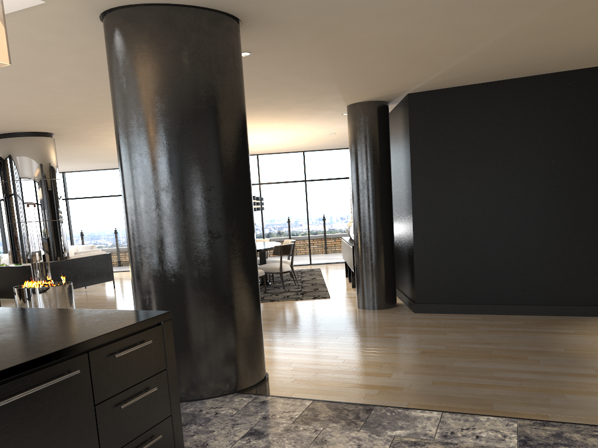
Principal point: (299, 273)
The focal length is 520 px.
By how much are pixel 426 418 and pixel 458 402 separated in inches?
33.8

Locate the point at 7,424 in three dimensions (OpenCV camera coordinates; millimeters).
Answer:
(-828, 431, 1463)

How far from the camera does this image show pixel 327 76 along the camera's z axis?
519 cm

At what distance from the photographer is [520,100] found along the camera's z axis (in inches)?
229

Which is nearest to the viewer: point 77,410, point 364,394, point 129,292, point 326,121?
point 77,410

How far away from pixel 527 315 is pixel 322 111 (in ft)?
12.4

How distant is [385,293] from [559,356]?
2.68m

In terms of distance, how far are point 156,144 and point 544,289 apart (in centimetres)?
479

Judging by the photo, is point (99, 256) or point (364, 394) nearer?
point (364, 394)

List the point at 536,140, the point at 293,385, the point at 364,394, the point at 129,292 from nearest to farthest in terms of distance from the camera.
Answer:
1. the point at 364,394
2. the point at 293,385
3. the point at 536,140
4. the point at 129,292

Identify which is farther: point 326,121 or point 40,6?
point 326,121

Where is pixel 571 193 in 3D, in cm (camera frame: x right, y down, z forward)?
(305, -90, 577)

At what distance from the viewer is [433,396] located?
382 centimetres

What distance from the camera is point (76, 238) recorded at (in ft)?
45.3

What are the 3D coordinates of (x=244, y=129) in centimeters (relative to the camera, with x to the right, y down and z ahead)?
(-37, -99, 355)

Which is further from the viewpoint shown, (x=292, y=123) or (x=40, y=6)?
(x=292, y=123)

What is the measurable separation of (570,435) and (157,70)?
10.2ft

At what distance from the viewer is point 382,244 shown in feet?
22.5

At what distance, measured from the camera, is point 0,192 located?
24.4 feet

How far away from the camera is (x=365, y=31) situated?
12.8ft

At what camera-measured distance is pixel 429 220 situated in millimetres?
6402

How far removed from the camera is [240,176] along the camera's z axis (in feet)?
11.5

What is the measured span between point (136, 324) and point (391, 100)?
557 centimetres
